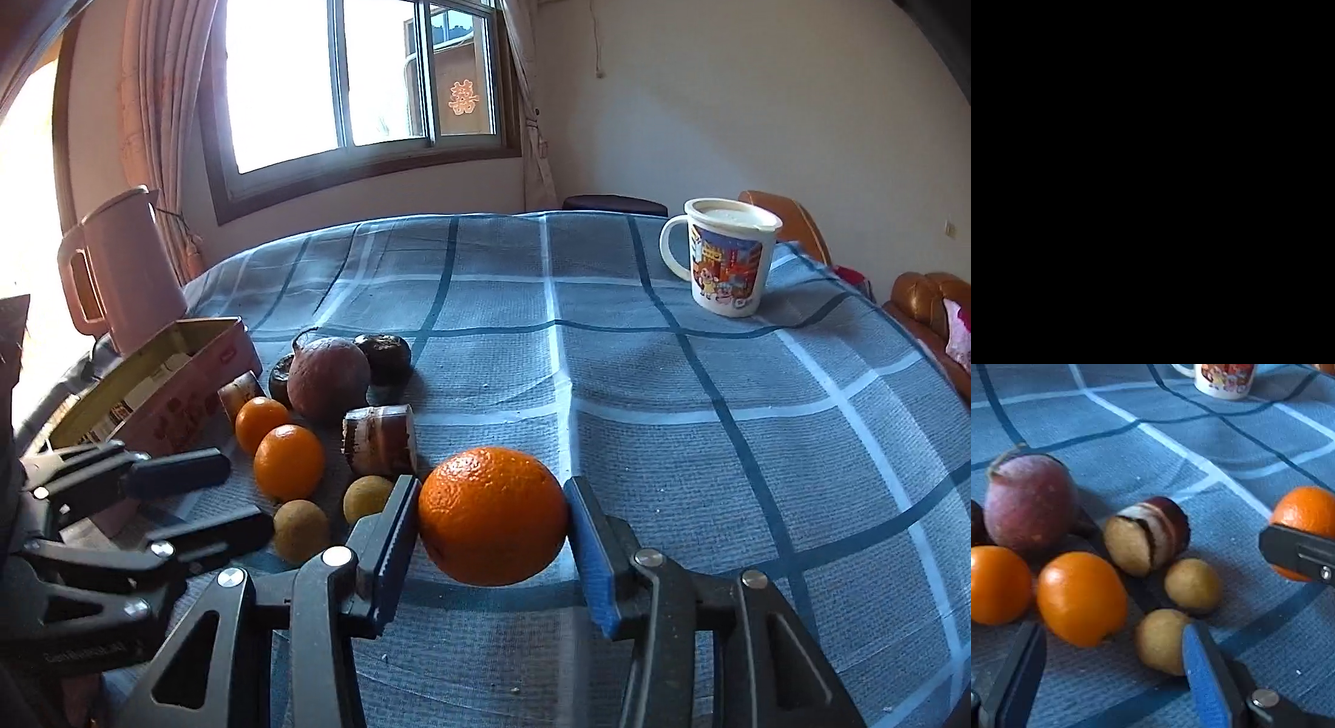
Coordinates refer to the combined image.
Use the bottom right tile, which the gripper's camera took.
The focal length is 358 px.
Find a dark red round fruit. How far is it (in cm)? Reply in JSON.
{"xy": [1030, 511], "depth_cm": 15.6}
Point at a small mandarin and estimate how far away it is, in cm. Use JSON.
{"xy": [1081, 598], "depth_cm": 13.4}
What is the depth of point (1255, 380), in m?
0.43
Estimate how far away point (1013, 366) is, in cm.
35.1
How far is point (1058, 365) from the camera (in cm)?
37.1
